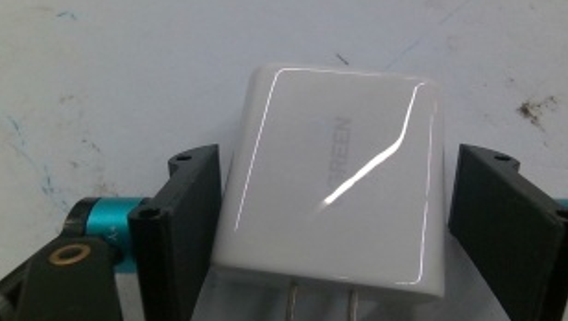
[INFO] d(the white plug-in charger seen at (336, 178), the spot at (312, 8)): 0.08 meters
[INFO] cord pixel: not found
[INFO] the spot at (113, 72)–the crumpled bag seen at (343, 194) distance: not in frame
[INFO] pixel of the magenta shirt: not visible
